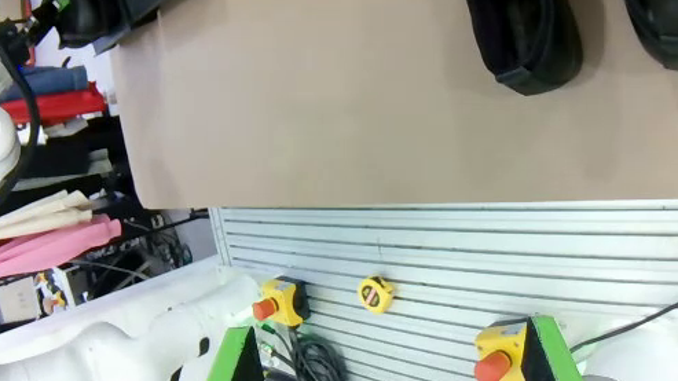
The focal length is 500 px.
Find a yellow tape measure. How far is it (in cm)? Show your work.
Location: (376, 293)
Endpoints: (363, 281), (388, 306)
Apparent span = √((388 - 363)² + (306 - 281)²) = 35 px
Real span ≈ 5.9 cm
Depth = focal length · real span / apparent span = 500 · 5.9 / 35 = 84.3 cm
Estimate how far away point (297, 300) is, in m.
0.94
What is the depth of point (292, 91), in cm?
63.7
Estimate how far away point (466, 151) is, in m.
0.50
